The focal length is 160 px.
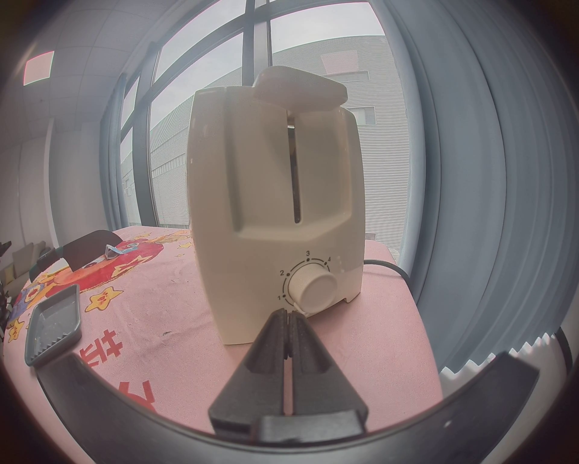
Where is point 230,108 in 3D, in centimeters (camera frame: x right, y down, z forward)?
(-2.8, -6.1, 6.3)

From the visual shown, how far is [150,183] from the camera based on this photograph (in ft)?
4.151

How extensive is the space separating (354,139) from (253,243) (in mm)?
101

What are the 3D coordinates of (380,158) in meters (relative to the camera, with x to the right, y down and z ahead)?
(0.344, -0.272, 0.500)

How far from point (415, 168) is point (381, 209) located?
0.256 m

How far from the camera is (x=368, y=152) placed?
51.2 centimetres

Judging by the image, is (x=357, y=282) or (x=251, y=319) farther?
(x=357, y=282)

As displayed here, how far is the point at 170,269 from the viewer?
0.204 meters

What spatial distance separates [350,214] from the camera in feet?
0.347

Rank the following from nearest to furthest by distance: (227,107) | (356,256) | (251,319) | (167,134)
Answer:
(227,107) → (251,319) → (356,256) → (167,134)

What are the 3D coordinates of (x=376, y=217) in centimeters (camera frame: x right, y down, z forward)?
(35.1, -5.6, 56.9)

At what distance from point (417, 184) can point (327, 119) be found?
0.379 m

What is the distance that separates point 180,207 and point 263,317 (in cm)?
136.2

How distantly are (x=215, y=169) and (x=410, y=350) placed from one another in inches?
6.26

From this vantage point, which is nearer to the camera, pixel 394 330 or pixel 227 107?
pixel 227 107

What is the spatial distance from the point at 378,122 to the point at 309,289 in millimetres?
661

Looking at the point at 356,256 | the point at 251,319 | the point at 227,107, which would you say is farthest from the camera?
the point at 356,256

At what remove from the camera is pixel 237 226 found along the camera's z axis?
0.077m

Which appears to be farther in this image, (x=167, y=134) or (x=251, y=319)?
(x=167, y=134)

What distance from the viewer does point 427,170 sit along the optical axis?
0.291m

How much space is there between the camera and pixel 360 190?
0.109 metres

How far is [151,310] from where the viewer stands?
119 mm

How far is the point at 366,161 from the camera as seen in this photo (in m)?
0.525
